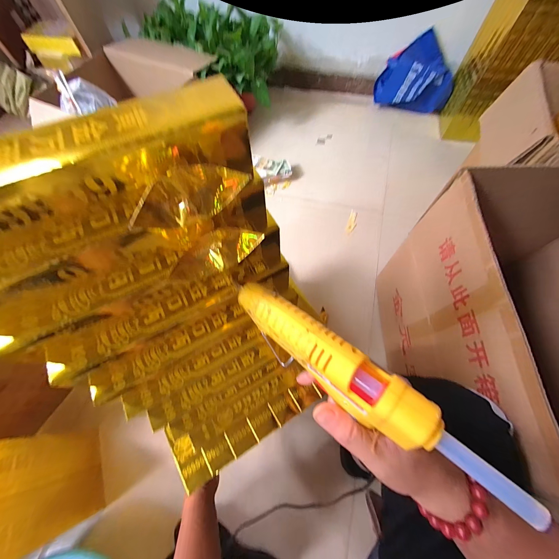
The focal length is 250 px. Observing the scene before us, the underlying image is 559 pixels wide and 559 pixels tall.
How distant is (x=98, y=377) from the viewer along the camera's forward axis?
0.250 metres

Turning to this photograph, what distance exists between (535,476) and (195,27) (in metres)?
1.658

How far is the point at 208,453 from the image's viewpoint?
1.318 feet

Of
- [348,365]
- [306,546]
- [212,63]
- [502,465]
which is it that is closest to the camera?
[348,365]

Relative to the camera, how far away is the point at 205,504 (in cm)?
40.0

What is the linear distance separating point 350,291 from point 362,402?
77.6 centimetres

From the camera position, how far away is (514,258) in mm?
733

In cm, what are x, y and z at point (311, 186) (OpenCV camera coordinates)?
(14.3, -41.2, 109.3)

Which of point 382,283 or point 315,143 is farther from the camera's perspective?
point 315,143

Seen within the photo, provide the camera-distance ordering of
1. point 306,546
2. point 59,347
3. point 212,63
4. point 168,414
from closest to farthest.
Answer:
point 59,347, point 168,414, point 306,546, point 212,63

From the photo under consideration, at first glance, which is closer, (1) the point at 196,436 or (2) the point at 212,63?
(1) the point at 196,436

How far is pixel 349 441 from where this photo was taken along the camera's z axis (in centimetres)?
18.5

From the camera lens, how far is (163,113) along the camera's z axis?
0.151m

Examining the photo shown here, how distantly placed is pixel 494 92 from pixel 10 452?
1.826 metres

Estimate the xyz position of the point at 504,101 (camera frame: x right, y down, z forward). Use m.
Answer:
(0.688, -0.543, 0.750)

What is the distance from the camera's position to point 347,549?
583 mm

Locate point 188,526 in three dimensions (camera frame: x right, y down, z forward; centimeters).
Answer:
(-14.0, 37.8, 37.7)

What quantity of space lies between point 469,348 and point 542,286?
485 mm

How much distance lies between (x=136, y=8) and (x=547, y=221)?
7.110 ft

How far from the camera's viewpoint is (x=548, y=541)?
214mm

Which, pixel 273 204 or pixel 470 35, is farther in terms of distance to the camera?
pixel 470 35

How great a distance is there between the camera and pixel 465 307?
419mm

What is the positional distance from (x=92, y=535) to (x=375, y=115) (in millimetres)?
1904
